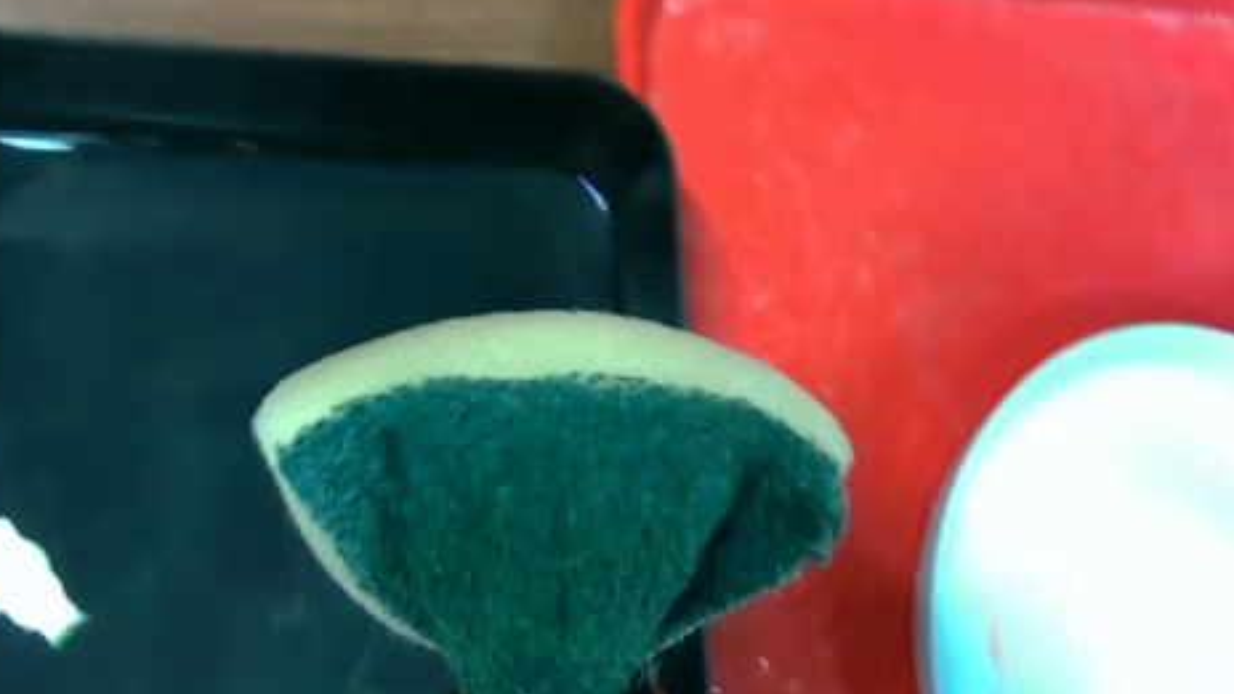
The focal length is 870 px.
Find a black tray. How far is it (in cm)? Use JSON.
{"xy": [121, 224], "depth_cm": 21.8}
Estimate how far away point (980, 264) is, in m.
0.27
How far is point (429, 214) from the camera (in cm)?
23.5
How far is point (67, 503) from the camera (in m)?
0.20
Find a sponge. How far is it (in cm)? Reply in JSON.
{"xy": [559, 474], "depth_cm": 7.6}
